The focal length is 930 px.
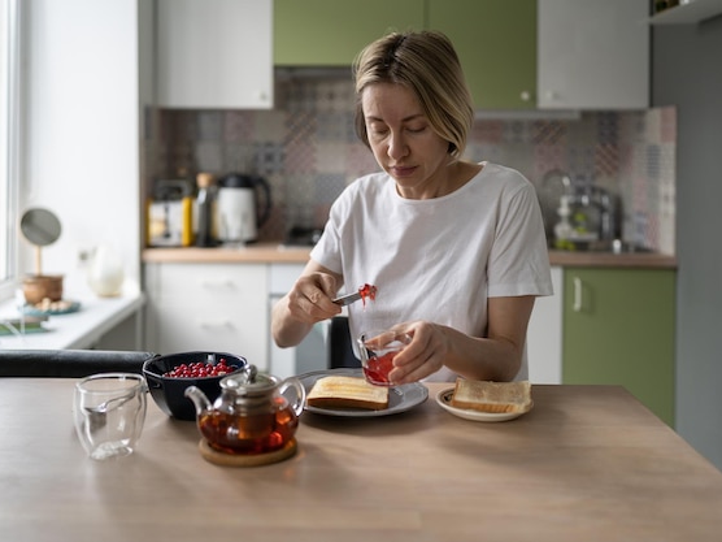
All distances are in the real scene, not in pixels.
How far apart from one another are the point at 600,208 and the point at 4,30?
2.59 metres

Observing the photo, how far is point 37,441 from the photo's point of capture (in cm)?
141

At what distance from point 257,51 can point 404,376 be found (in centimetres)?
265

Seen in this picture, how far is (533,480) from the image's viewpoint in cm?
125

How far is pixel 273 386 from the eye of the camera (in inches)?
51.4

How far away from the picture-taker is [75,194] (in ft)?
12.1

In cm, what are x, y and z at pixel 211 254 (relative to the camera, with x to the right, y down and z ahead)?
(-60, -7, 375)

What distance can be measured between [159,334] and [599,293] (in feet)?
5.80

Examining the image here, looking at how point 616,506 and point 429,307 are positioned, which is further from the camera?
point 429,307

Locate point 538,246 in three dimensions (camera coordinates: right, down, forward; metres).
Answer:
(0.35, -0.05, 1.87)

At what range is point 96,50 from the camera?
3.61 meters

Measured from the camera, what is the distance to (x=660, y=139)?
3788 millimetres

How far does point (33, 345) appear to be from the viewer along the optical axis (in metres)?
2.62

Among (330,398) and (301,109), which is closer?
(330,398)

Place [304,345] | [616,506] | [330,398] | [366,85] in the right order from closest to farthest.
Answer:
[616,506] < [330,398] < [366,85] < [304,345]

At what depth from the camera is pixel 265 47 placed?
12.7 feet

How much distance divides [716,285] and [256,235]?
6.44 ft

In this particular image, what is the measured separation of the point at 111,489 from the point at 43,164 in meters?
2.70

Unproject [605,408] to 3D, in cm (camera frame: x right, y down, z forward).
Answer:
(42, 23, 159)

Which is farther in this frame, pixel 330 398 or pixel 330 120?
pixel 330 120

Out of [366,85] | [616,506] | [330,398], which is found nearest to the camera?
[616,506]

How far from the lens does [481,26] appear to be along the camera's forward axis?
150 inches

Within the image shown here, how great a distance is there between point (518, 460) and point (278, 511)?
0.37 meters
